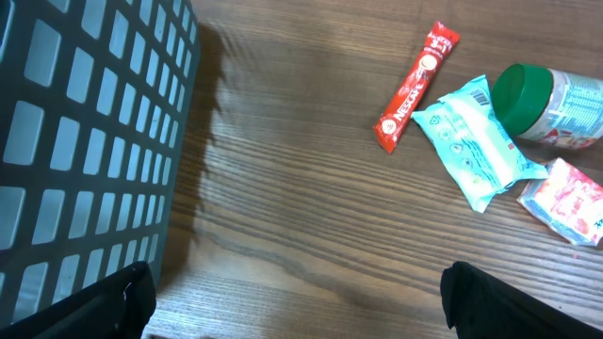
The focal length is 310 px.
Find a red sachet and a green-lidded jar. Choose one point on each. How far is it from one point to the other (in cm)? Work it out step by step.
Red sachet: pixel (443, 39), depth ≈ 33.3 cm
Green-lidded jar: pixel (547, 100), depth ≈ 26.6 cm
Offset in the image plane ≈ 10.3 cm
Depth offset = 33.3 − 26.6 = 6.7 cm
Straight-line distance = √(offset in the image plane² + depth offset²) = √(10.3² + 6.7²) = 12.3 cm
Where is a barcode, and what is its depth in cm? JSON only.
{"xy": [478, 94], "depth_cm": 30.1}
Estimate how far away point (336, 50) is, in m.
0.35
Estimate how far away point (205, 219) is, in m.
0.34
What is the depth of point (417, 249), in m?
0.32
